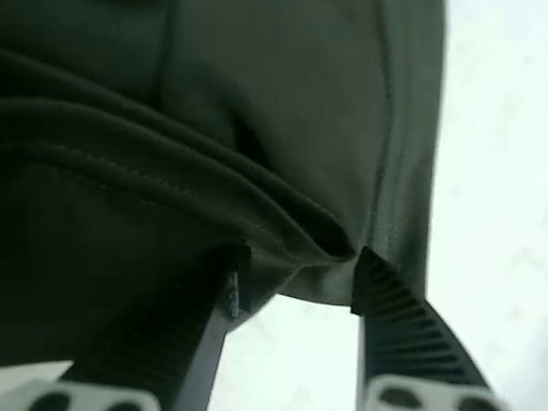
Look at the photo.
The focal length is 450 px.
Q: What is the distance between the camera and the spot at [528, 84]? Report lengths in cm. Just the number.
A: 12.0
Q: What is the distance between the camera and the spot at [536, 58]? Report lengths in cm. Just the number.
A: 11.8
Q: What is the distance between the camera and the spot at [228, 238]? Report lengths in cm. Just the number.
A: 13.7
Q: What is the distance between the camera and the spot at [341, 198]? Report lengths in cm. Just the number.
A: 12.9
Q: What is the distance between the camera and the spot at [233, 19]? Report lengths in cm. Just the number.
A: 11.2
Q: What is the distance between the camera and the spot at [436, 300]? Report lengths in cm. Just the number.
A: 14.7
